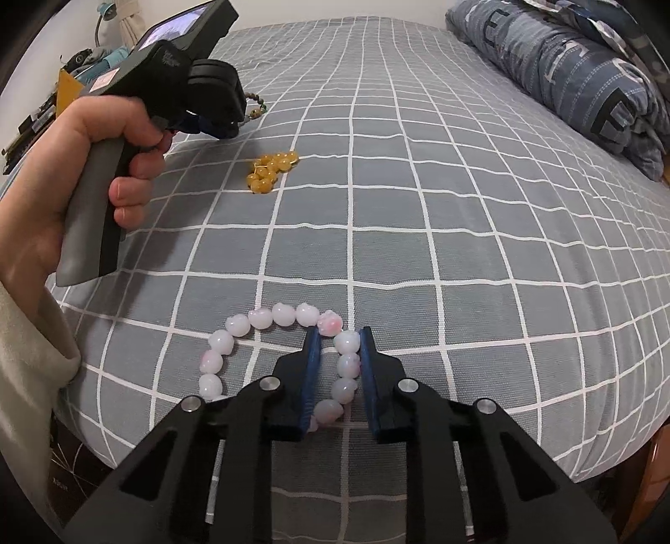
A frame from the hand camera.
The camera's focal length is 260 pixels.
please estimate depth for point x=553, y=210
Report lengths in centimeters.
16.4 centimeters
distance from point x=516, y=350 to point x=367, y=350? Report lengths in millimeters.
81 millimeters
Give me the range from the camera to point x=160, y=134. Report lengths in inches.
4.5 inches
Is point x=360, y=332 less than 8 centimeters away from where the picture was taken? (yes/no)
no
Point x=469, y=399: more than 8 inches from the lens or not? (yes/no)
no
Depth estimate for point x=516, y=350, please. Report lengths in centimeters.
10.8 centimeters
